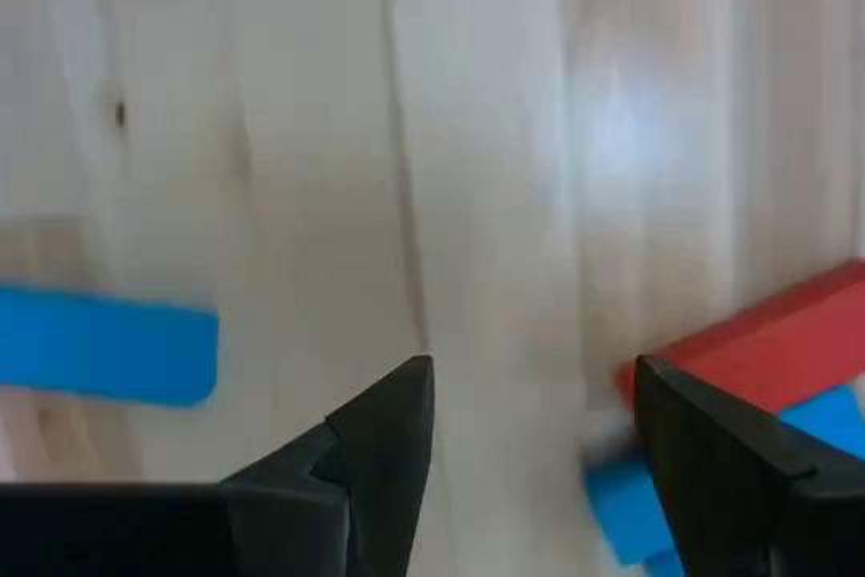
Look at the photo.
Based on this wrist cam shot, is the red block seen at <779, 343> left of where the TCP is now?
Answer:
no
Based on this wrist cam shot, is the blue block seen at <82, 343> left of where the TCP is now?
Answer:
yes
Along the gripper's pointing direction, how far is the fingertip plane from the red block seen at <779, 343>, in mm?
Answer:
26mm
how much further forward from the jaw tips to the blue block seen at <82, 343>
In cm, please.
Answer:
3.1cm
